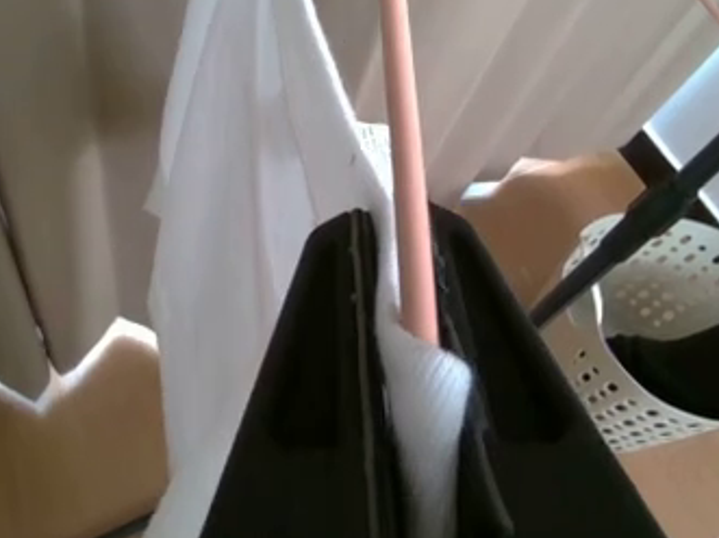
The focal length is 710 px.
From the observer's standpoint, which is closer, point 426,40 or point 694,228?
point 426,40

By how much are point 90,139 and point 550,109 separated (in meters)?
0.80

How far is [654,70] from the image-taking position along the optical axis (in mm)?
1296

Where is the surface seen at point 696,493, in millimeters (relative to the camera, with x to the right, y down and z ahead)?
(630, 423, 1338)

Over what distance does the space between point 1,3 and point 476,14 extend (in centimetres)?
52.3

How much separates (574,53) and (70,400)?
971mm

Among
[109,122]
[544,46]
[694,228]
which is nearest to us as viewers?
[109,122]

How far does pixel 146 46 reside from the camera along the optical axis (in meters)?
0.62

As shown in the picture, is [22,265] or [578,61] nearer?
[22,265]

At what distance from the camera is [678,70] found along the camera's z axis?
1.36 m

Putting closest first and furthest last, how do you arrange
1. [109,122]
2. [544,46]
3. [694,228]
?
[109,122] < [544,46] < [694,228]

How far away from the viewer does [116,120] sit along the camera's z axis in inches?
26.84

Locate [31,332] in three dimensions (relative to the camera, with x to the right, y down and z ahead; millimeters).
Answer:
(-453, 88, 952)

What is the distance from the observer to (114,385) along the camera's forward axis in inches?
46.48

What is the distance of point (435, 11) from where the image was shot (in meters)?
0.79

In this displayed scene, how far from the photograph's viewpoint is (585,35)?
40.33 inches

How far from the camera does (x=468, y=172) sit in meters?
1.27

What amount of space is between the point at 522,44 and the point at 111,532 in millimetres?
930

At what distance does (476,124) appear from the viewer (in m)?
1.11

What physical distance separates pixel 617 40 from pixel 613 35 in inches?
0.99

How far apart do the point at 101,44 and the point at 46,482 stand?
76.5 centimetres

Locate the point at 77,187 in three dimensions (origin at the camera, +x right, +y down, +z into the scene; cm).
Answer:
(-30.4, -8.8, 74.3)
